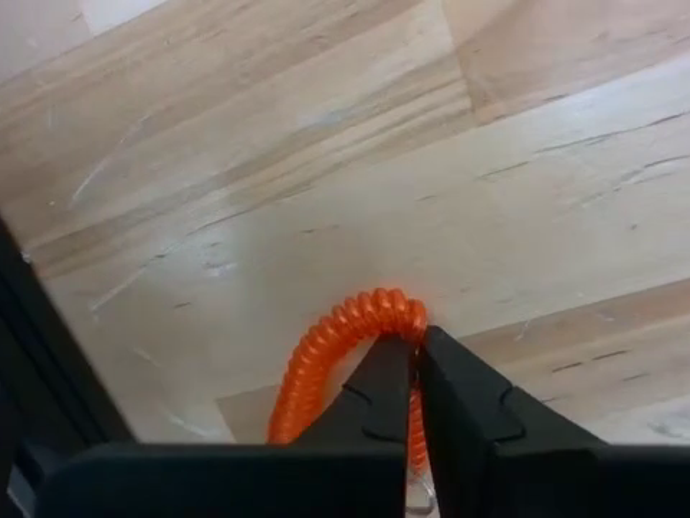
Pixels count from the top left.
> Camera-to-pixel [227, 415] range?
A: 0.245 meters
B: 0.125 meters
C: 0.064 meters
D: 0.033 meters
B
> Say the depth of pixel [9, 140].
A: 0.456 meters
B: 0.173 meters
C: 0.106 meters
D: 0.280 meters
C
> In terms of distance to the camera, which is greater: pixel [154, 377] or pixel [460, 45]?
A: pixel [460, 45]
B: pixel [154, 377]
B
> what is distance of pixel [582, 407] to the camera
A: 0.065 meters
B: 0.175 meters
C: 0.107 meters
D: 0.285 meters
C
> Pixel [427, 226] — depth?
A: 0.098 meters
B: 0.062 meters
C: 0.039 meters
A
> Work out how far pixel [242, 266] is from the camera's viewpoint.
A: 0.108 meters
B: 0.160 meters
A
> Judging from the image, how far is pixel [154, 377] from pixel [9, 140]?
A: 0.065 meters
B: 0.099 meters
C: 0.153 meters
A
